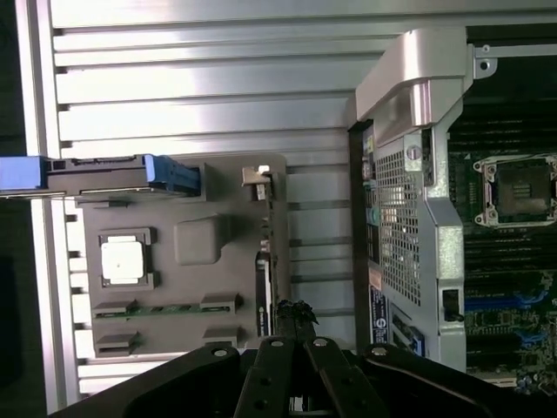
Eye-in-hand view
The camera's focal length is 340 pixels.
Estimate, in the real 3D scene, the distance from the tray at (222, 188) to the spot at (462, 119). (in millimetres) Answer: It's about 259 millimetres.
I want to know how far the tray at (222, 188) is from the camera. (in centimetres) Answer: That's 36.6 centimetres.
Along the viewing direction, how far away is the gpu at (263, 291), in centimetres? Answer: About 29.5 centimetres from the camera.
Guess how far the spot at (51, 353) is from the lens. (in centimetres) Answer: Close to 37.4 centimetres.
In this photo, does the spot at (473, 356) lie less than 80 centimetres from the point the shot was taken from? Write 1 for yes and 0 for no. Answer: 1
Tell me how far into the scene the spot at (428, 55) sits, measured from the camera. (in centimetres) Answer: Roughly 20.3 centimetres from the viewpoint.
